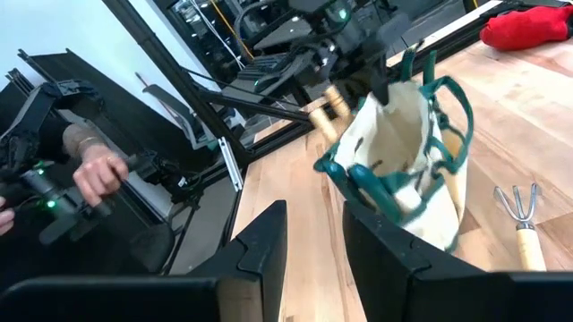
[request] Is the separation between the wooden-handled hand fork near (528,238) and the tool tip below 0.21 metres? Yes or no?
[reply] No.
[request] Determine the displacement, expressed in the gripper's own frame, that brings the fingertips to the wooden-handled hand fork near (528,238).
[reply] Right by 0.229 metres, down by 0.120 metres, forward by 0.149 metres.
